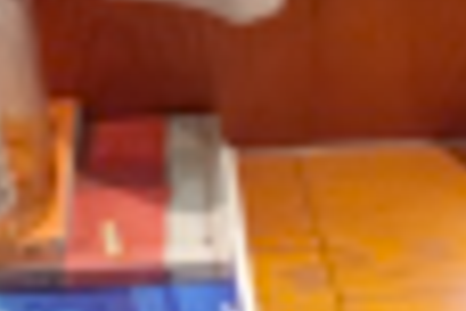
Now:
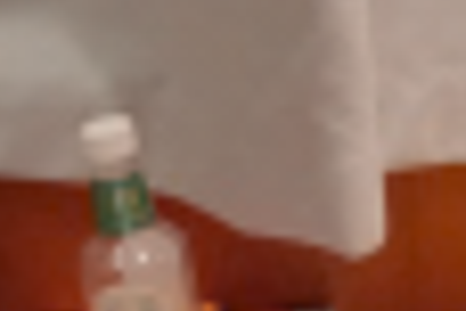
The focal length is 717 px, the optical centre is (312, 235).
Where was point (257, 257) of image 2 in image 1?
[129, 47]
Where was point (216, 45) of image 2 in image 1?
out of view
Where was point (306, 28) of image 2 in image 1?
out of view
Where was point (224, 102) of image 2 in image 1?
out of view
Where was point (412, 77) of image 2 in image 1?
out of view
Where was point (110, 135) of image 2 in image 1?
out of view
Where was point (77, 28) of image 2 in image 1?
out of view
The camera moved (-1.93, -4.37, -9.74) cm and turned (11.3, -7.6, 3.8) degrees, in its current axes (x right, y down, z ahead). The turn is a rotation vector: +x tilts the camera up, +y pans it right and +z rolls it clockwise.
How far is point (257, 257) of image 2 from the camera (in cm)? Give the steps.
In image 1: (129, 47)
Lens distortion: too large to triangulate
Estimated depth ≈ 57.4 cm
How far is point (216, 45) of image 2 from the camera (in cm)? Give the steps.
In image 1: out of view, so can't triangulate
Estimated depth ≈ 42.0 cm
